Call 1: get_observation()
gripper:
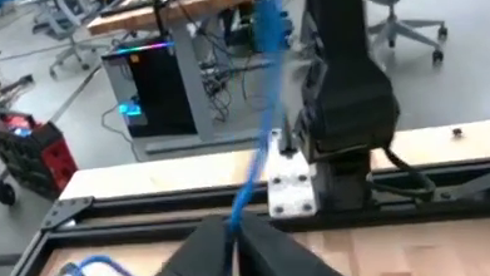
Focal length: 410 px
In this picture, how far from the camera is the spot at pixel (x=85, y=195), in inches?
about 22.8 inches
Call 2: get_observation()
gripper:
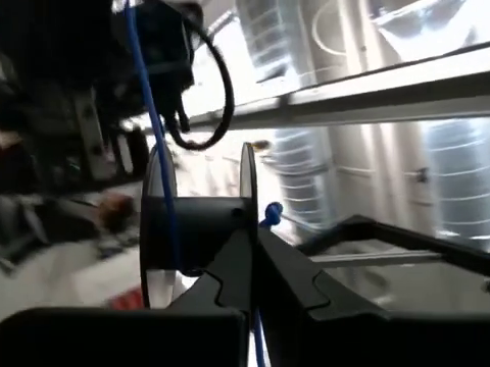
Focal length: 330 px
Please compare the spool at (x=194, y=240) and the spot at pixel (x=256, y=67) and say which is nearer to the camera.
the spool at (x=194, y=240)
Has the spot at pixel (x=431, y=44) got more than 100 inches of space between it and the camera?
no
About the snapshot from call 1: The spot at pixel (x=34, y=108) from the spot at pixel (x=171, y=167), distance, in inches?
about 120.3 inches
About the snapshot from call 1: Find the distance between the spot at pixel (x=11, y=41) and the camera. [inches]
about 206.0 inches
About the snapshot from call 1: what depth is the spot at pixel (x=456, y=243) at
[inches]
about 16.1 inches
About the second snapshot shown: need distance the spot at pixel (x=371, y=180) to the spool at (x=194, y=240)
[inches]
about 107.5 inches
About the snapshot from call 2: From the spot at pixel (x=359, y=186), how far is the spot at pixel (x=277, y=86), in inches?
about 41.7 inches
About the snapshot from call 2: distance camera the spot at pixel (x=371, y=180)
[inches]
about 105.0 inches
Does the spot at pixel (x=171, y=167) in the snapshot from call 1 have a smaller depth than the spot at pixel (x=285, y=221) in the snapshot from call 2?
yes
